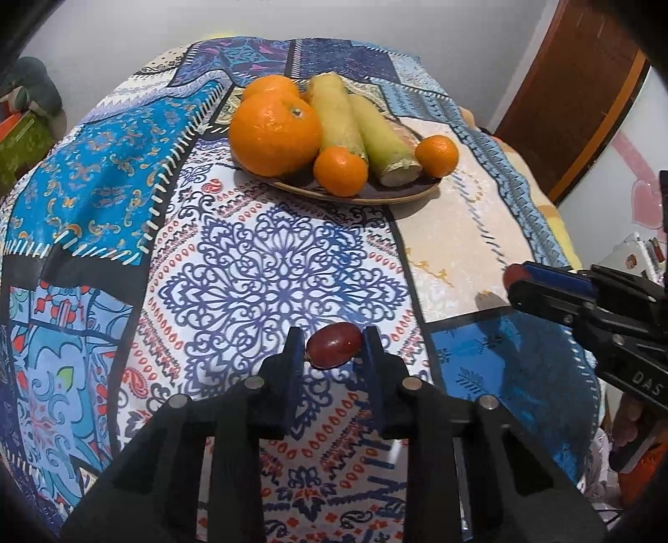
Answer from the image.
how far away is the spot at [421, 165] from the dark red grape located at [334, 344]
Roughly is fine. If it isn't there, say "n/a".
146 millimetres

